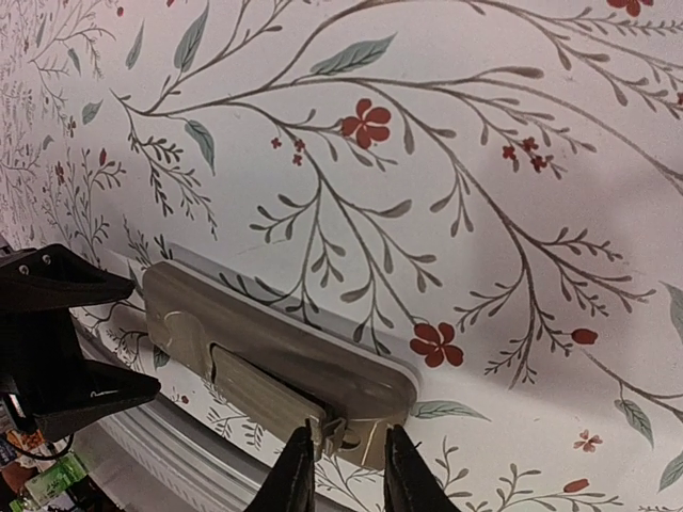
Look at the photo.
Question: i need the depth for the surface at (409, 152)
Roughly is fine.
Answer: Roughly 10 centimeters from the viewpoint.

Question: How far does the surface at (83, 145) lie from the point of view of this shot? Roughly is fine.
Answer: Depth: 18 centimeters.

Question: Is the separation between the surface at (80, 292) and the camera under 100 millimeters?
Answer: no

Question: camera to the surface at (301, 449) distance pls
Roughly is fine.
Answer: Around 8 centimeters.

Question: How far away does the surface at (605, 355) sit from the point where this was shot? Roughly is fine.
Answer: Close to 9 centimeters.

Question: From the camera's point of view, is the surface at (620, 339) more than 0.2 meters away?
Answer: no

